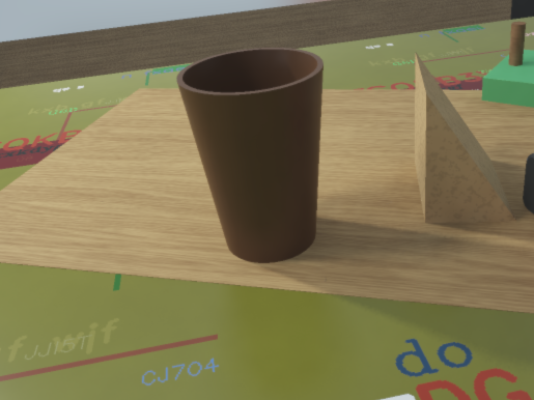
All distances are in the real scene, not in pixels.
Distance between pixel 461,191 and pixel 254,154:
0.128 m
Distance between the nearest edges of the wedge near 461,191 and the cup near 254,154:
0.056 m
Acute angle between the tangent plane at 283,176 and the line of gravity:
6°
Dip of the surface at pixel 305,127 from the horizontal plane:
84°
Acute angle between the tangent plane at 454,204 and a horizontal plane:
90°
